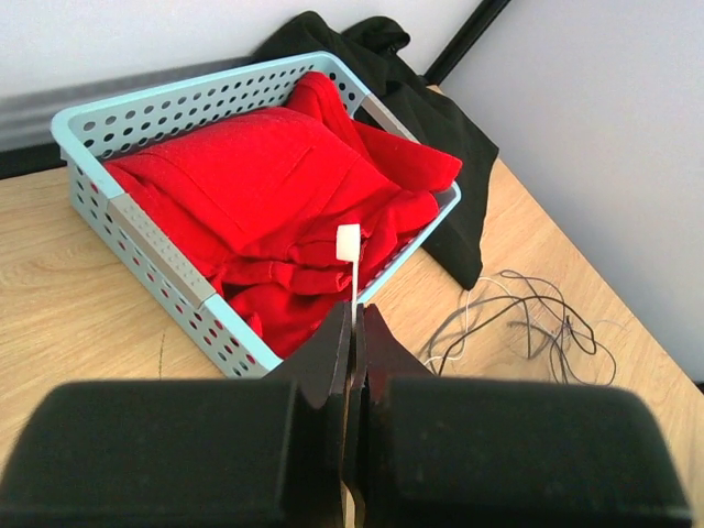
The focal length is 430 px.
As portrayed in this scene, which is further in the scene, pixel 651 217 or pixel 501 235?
pixel 651 217

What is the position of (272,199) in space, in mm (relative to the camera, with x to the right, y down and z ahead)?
(-65, -53, 350)

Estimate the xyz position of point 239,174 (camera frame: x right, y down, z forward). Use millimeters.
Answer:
(-87, -70, 330)

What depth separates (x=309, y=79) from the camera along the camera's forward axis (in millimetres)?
425

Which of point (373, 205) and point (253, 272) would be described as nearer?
point (253, 272)

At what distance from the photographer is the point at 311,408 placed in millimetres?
43

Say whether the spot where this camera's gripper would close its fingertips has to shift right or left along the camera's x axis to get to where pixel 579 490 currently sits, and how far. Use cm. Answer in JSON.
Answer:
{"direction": "right", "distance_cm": 2.2}

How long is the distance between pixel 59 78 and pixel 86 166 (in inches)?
4.65

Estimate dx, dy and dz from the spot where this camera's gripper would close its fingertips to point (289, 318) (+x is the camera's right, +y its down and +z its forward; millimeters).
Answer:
(-37, 18, 144)

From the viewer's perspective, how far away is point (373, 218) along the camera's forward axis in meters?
0.375

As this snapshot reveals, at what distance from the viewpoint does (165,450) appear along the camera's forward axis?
31 mm

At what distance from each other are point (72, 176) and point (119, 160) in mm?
30

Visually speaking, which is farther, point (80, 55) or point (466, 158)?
point (466, 158)

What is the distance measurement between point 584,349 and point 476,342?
0.205 m

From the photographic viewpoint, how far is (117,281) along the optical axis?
0.987 feet

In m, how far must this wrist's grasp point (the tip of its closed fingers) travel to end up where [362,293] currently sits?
0.160

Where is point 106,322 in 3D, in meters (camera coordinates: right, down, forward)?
(-0.164, 0.038, 0.284)

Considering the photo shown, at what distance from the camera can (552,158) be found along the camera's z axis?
2.450 ft

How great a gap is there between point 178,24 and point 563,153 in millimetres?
635

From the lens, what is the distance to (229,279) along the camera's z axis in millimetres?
308

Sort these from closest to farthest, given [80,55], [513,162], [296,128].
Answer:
[80,55] < [296,128] < [513,162]

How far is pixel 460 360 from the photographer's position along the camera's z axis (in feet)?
1.445

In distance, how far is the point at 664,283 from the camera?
718 mm

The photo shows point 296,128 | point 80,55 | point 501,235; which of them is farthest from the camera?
point 501,235

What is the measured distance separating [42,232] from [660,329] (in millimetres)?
894

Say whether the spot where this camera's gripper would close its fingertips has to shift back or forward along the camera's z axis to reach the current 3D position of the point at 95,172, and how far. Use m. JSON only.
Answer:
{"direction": "forward", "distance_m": 0.093}

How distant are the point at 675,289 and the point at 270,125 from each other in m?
0.719
